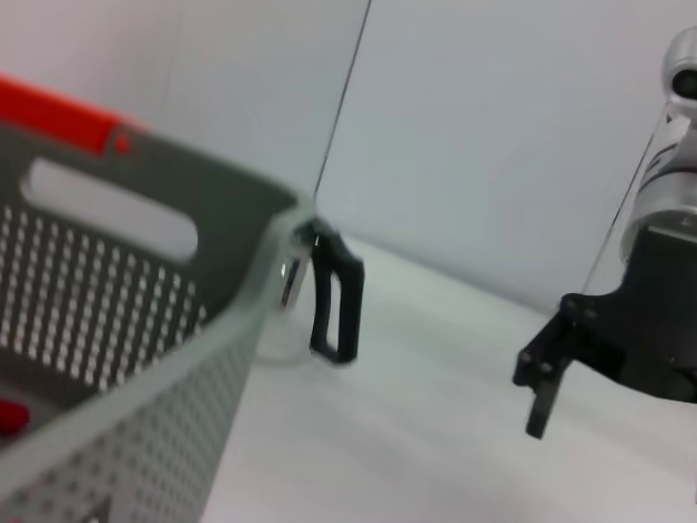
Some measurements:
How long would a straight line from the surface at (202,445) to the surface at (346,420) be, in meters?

0.231 m.

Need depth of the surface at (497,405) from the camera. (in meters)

0.608 m.

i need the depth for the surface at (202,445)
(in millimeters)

292 mm.

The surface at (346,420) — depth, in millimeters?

510 mm.

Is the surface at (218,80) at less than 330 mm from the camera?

Nope.

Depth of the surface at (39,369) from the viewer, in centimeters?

40.6 cm.

